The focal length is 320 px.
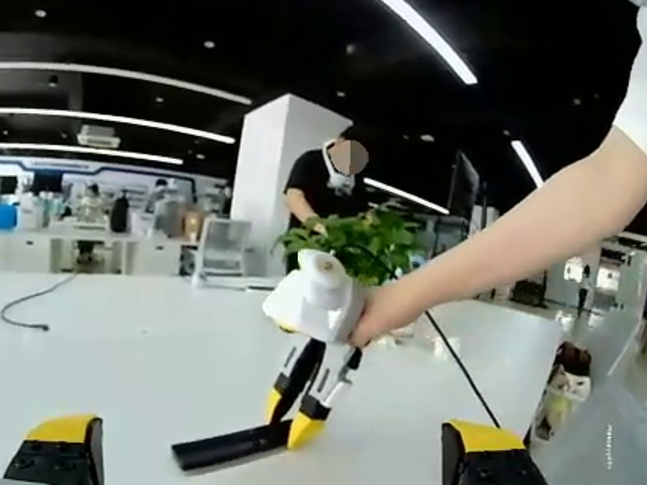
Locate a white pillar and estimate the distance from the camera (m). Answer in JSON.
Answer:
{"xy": [269, 169], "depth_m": 3.340}

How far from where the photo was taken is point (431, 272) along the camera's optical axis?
291mm

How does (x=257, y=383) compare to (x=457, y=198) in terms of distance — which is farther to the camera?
(x=457, y=198)

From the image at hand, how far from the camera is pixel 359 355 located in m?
0.298

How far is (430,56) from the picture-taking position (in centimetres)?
244.8

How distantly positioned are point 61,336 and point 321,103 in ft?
12.020

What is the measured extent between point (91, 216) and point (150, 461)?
397.1cm

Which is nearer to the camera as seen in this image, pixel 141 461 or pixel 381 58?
pixel 141 461

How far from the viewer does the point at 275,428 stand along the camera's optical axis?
30.4 centimetres

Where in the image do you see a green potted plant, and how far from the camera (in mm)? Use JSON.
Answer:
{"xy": [360, 242], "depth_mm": 787}

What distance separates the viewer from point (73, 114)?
3259mm

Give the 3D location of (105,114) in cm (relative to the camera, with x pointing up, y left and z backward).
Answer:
(199.4, 311.4, -363.1)

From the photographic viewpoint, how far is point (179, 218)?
3.175 metres

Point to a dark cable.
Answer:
(9, 305)

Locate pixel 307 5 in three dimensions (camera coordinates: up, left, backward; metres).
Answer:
(1.835, 0.048, -1.972)

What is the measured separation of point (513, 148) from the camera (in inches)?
145.10

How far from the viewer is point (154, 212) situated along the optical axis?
3.100m

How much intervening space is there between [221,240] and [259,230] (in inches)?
29.50

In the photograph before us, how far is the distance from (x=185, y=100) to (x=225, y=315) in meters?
3.931

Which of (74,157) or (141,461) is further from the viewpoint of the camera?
(74,157)
